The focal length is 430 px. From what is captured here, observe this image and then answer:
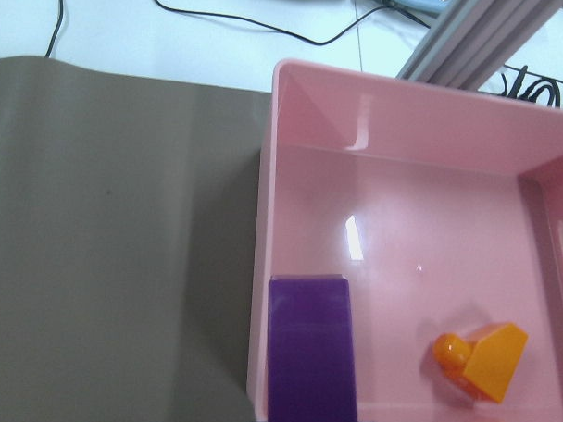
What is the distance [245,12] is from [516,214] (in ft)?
1.416

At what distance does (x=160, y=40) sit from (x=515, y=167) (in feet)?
1.457

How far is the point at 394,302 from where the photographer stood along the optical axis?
0.375 m

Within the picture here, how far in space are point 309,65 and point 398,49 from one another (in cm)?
37.7

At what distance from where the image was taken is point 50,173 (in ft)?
1.160

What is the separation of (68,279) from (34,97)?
164 mm

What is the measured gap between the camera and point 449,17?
1.060 feet

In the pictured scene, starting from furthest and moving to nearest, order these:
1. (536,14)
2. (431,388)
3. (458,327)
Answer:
1. (458,327)
2. (431,388)
3. (536,14)

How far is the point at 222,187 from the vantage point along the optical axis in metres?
0.380

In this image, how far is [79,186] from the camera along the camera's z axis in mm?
355

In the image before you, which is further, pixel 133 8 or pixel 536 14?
pixel 133 8

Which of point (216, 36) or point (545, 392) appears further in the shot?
point (216, 36)

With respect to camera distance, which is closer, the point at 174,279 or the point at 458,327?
the point at 174,279

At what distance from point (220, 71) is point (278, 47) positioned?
9.2 cm

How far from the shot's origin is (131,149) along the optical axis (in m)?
0.376

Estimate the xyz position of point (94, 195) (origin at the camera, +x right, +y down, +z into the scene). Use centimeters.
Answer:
(-15.3, -1.3, 35.5)

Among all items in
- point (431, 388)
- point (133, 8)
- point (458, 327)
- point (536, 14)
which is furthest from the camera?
point (133, 8)

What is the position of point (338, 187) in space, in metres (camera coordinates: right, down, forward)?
(0.053, -0.022, 0.402)

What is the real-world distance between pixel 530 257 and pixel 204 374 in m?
0.327

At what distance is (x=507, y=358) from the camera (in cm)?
34.6

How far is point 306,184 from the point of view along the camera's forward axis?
0.395m

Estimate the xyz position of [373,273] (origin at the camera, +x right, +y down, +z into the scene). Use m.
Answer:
(0.081, 0.055, 0.380)

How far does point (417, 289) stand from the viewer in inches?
15.10
